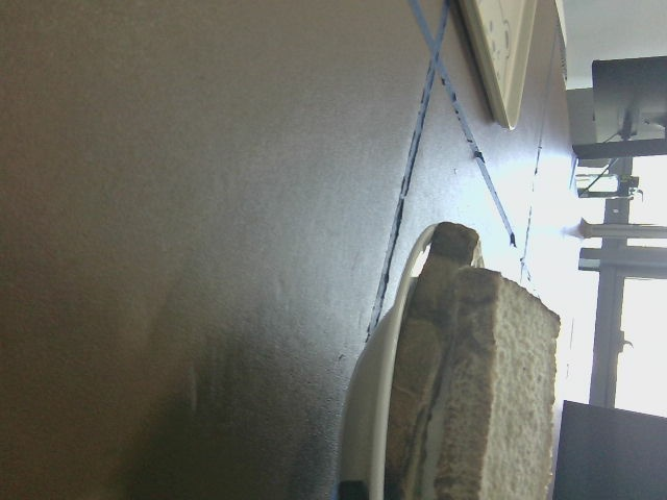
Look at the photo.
Tell me how far into the scene the spot at pixel (171, 48) sits, measured from the camera.
Approx. 5.3 inches
Work out how far the spot at pixel (133, 34) is from the camera's viewpoint.
Approx. 4.9 inches
Could you work out the distance between the spot at pixel (302, 463) and the spot at pixel (375, 59)?
Approx. 7.6 inches
Depth check: which is nearer the camera, the spot at pixel (375, 59) or the spot at pixel (328, 39)?
The spot at pixel (328, 39)
Find the real distance, not the image one, between the spot at pixel (13, 128) and the spot at pixel (183, 110).
Approx. 1.9 inches
depth from camera for the spot at pixel (183, 110)
Approx. 5.5 inches
